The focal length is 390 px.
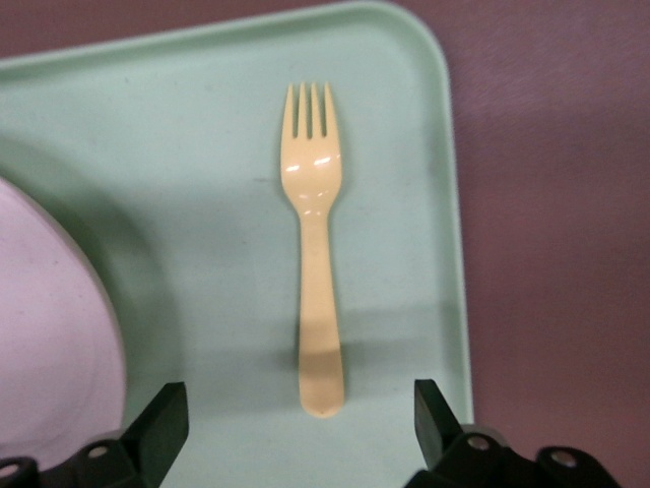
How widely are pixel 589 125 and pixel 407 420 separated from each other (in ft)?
0.536

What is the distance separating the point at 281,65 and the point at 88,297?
0.449 feet

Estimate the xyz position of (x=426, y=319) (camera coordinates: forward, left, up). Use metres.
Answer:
(0.189, -0.047, -0.036)

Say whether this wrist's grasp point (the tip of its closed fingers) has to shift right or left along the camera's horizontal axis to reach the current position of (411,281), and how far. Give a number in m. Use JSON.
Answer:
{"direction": "right", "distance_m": 0.050}

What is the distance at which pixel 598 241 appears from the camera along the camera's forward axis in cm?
18.3

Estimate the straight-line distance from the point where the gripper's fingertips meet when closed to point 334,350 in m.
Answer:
0.030

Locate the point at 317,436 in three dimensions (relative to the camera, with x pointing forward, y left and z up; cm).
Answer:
(20.5, 0.5, -10.0)

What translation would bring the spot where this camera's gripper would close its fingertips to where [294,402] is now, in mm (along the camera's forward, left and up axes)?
(36, 6, -20)

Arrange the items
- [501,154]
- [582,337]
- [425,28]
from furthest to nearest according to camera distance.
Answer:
[582,337] → [501,154] → [425,28]

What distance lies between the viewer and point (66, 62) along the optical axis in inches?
6.20

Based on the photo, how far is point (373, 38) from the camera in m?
0.160

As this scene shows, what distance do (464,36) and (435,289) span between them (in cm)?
11.0

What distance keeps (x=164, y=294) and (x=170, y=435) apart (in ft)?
0.239

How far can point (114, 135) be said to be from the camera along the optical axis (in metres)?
0.170

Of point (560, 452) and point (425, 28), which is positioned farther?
point (425, 28)

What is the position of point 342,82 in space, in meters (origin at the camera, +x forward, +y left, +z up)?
(0.164, -0.006, 0.068)

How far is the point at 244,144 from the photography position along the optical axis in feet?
0.561

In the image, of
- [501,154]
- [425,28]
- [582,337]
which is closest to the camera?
[425,28]

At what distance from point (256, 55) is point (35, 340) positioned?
0.559 feet

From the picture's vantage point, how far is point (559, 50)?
0.163 meters

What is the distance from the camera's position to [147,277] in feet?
0.608

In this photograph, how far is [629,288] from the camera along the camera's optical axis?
0.188 meters

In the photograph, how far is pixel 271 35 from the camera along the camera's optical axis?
15.9 cm

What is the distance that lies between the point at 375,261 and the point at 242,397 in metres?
0.097

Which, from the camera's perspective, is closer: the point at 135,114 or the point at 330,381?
the point at 135,114

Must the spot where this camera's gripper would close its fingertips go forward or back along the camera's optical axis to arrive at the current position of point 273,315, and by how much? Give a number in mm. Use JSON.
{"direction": "forward", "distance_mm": 26}

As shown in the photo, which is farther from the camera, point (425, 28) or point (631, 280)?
point (631, 280)
